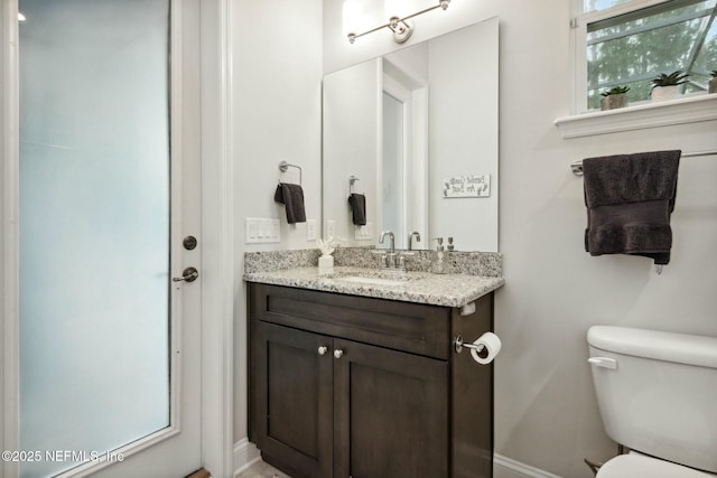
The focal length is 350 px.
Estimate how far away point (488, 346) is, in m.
1.132
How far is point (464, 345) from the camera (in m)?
1.137
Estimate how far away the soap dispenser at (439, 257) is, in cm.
166.6
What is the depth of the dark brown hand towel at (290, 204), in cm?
181.9
